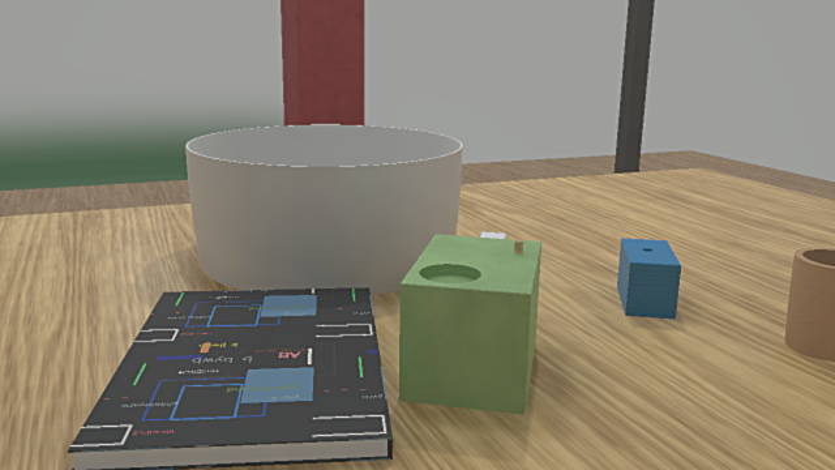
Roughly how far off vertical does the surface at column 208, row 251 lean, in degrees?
Approximately 7°.
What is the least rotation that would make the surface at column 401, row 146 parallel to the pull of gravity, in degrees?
Approximately 1°.
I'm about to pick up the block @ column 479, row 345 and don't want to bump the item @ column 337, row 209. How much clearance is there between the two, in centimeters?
Approximately 8.3 cm.
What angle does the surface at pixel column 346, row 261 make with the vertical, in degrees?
Approximately 5°.
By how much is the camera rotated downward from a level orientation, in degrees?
Approximately 15°.
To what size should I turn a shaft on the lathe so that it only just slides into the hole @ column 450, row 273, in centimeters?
Approximately 3.6 cm.
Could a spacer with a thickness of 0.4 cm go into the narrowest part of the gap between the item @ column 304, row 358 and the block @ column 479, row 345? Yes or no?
Yes.
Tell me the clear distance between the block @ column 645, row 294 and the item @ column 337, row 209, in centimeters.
Approximately 14.3 cm.
